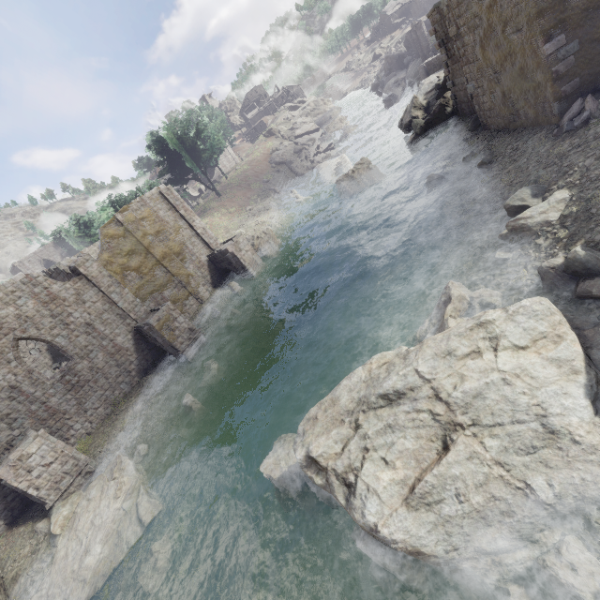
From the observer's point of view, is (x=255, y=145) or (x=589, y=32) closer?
(x=589, y=32)

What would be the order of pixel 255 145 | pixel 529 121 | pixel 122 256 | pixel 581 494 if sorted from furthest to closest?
pixel 255 145
pixel 122 256
pixel 529 121
pixel 581 494

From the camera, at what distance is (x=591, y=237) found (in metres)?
8.38

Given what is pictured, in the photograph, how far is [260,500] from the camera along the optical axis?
11.0 meters

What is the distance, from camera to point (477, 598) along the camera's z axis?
20.0ft

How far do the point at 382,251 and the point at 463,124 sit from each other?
36.6ft

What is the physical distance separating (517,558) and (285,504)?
21.0 ft

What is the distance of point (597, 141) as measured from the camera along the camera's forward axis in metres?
10.0

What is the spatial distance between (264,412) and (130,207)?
1972 centimetres

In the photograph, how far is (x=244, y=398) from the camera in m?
15.7

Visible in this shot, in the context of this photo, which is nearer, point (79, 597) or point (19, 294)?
point (79, 597)

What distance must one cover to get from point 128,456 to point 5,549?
6.61 m

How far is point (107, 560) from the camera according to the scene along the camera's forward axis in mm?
12070

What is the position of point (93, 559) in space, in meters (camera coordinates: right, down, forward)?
(-8.19, 10.27, 11.89)

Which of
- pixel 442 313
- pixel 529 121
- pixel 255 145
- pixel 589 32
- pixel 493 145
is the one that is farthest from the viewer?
pixel 255 145

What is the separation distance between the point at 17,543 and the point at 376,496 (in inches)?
758

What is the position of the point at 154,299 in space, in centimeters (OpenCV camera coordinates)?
(-1149, -4, 2364)

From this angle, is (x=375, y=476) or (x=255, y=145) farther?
(x=255, y=145)

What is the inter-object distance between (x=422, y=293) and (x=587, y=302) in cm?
597

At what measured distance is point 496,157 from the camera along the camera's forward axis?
14.8 metres

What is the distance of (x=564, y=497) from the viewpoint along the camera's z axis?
560 centimetres

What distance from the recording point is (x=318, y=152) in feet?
181

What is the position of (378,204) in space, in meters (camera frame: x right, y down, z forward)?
(5.99, -7.28, 22.94)
